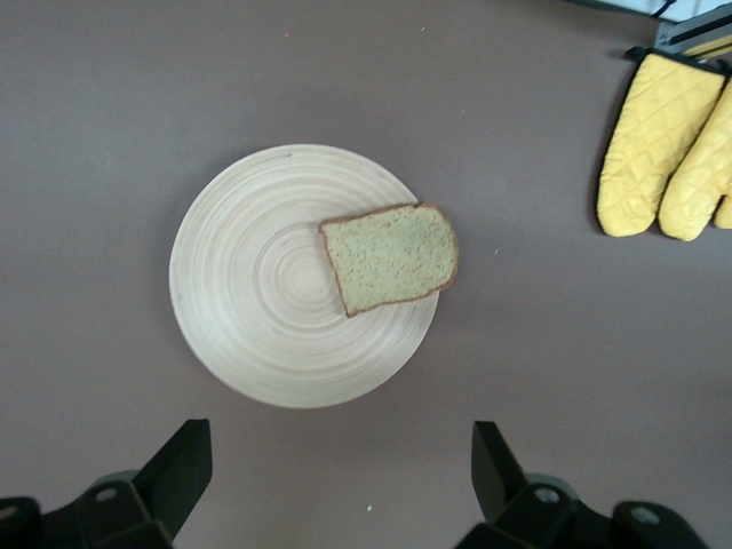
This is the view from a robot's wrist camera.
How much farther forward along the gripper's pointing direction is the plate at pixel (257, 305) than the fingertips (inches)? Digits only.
14.1

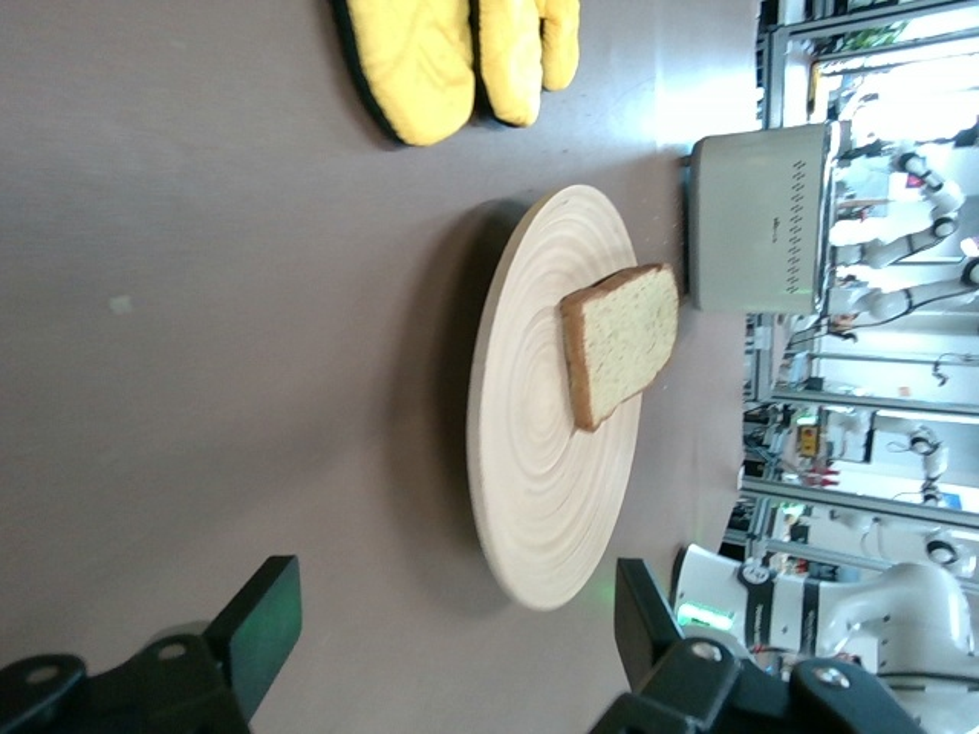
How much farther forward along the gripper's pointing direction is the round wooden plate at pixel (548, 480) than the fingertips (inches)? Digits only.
11.5

